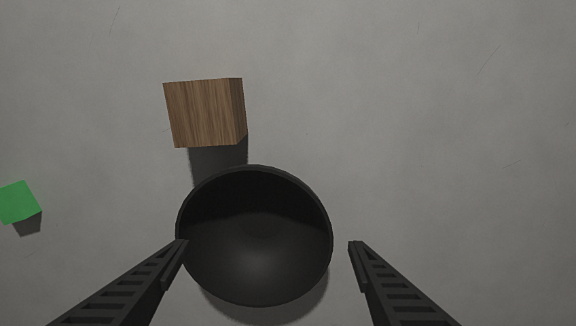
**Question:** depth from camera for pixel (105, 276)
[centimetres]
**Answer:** 31.6 centimetres.

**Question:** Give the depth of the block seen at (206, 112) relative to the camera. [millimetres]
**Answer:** 211 millimetres.

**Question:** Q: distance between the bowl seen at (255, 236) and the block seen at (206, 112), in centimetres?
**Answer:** 13.8 centimetres.

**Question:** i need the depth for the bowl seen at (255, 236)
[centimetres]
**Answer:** 28.9 centimetres.

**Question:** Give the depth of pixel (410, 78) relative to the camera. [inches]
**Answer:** 9.6 inches.

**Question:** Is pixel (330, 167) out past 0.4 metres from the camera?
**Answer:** No.

